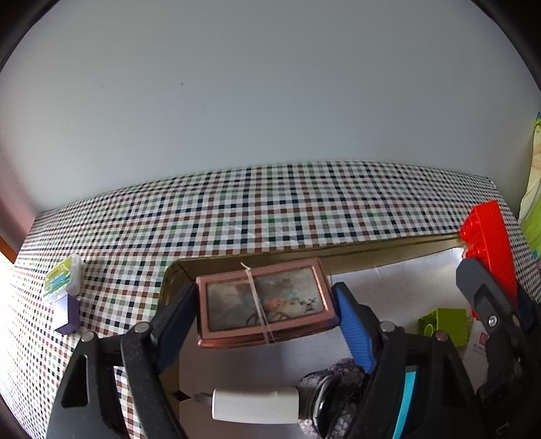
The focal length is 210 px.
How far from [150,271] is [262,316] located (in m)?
0.15

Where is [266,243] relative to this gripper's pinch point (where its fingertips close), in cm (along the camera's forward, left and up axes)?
(7.2, -0.2, 2.2)

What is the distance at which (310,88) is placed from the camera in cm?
19.8

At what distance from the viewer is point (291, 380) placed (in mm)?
117

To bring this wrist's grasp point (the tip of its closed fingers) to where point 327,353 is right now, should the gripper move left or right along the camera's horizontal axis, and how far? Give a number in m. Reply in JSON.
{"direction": "right", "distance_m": 0.046}

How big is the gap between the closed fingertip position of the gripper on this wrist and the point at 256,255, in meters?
0.02

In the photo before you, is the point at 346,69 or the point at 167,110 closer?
the point at 346,69

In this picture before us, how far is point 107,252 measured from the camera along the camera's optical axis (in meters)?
0.21

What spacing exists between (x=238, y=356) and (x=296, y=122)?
0.26m

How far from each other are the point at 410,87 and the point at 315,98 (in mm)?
140

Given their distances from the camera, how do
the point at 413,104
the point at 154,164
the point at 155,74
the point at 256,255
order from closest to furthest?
the point at 256,255
the point at 155,74
the point at 413,104
the point at 154,164

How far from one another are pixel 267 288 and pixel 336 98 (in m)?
0.23

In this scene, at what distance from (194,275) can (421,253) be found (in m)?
0.20

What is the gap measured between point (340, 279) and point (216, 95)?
0.24 metres

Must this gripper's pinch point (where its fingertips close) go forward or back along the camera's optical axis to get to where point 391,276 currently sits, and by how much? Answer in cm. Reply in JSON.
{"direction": "forward", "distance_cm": 2.5}

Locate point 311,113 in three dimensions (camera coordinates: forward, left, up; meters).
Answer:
(0.225, -0.058, 0.145)

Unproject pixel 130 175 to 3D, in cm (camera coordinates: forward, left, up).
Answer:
(28.3, 22.1, 9.0)

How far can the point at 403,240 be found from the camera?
13.7 cm

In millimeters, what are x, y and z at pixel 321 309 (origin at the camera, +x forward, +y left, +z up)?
(95, -28, -39)

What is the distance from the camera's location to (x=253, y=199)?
0.24m

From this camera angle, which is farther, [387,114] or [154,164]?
[154,164]

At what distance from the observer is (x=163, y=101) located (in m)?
0.20

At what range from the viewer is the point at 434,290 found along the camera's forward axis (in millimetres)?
139

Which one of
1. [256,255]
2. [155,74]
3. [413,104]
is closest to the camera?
[256,255]

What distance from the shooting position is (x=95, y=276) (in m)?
0.19

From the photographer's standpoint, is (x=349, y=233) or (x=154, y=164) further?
(x=154, y=164)

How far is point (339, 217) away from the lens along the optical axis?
0.709 ft
